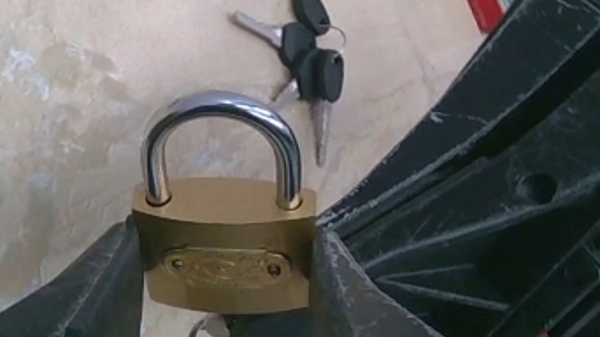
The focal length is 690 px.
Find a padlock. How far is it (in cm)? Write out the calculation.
Pixel: (223, 241)
Edge pixels: (134, 203), (314, 203)
Apparent span = 314 - 134 = 180 px
True span: about 3.7 cm
Distance = focal length * true span / apparent span = 690 * 3.7 / 180 = 14.2 cm
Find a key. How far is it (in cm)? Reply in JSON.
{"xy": [309, 9], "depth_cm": 38.2}
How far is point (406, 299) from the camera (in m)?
0.177
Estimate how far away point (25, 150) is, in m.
0.246
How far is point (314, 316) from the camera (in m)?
0.119
